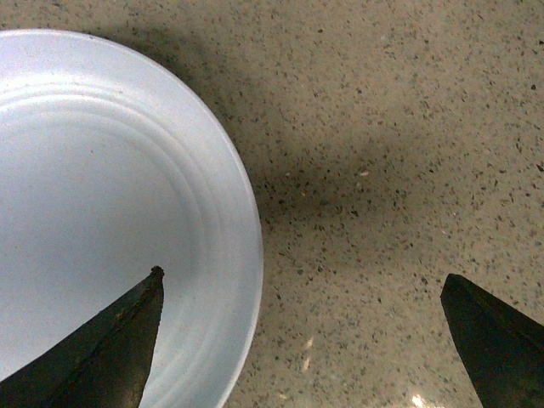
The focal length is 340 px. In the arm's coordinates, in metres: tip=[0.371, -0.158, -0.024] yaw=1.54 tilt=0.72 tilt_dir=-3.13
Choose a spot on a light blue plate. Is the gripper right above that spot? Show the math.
Light blue plate: at (102, 212)
Going straight down, the gripper lands at: (291, 280)
Error right in the image ≈ -0.094 m
Error up in the image ≈ 0.031 m
Image right, in the arm's axes = (cos(yaw), sin(yaw)) = (cos(1.54), sin(1.54)) = (0.031, 1.000)
Image up, in the arm's axes = (-sin(yaw), cos(yaw)) = (-1.000, 0.031)
Move = error right × image right + error up × image up = -0.094 × (0.031, 1.000) + 0.031 × (-1.000, 0.031) = (-0.034, -0.093) m
Target = tip + move = (0.371, -0.158) + (-0.034, -0.093) = (0.337, -0.251) m
Length of the move = √((-0.034)² + (-0.093)²) = 0.099 m
Lined up (within 0.02 m)? 0.099 ≥ 0.02, so no
